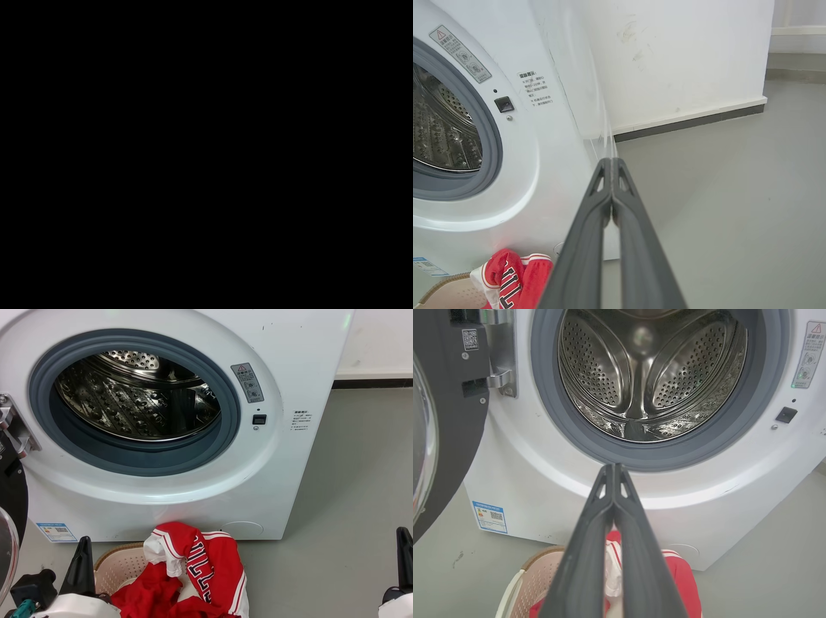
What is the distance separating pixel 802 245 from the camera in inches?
20.01

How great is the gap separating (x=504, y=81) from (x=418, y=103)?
0.57 metres

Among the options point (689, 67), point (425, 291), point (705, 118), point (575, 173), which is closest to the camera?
point (575, 173)

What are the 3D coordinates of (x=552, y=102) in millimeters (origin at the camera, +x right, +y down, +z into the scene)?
(-96, -74, 297)

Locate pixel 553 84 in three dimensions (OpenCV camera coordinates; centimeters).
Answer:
(-8.9, -9.5, 28.3)

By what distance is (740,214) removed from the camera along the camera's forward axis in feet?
2.01

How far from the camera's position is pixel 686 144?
36.66 inches

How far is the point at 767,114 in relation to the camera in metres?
0.96

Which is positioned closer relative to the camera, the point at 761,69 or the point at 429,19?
the point at 429,19

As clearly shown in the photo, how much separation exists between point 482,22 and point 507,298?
0.48m

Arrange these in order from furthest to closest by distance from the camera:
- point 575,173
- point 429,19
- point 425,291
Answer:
point 425,291
point 575,173
point 429,19

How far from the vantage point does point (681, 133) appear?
1.00 metres

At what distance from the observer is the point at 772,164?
728mm

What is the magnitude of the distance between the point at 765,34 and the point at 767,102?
1.139 feet

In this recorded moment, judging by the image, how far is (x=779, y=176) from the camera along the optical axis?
68.1cm

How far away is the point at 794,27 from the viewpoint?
1198mm

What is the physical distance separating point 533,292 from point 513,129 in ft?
0.98

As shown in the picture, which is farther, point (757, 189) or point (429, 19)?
point (757, 189)

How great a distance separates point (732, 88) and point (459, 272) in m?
1.19

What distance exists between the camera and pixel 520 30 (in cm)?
24.2

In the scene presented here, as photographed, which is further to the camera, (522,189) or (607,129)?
(607,129)

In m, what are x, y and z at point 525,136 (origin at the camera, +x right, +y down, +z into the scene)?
(-0.156, -0.030, 0.347)

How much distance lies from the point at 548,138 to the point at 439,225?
1.268 ft
